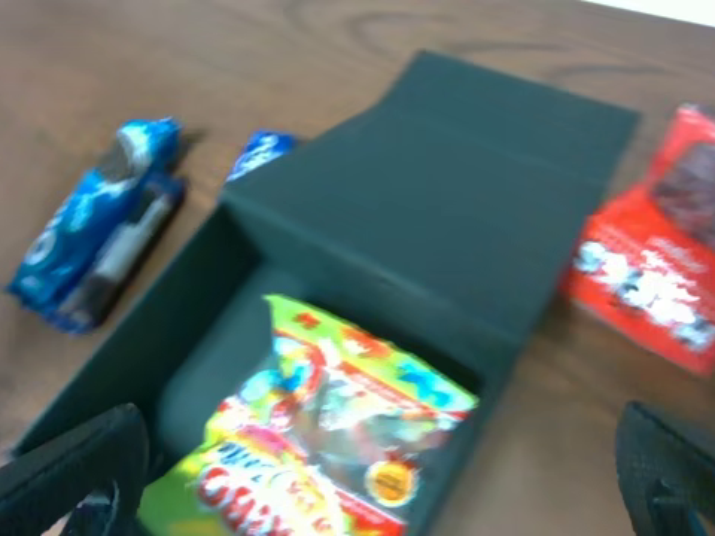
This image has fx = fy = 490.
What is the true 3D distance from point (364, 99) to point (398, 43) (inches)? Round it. 3
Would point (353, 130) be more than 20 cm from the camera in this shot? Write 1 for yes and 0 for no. 1
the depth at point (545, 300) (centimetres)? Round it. 25
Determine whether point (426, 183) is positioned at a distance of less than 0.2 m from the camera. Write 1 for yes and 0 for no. 0
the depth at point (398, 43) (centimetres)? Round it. 45
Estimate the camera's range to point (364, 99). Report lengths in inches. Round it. 17
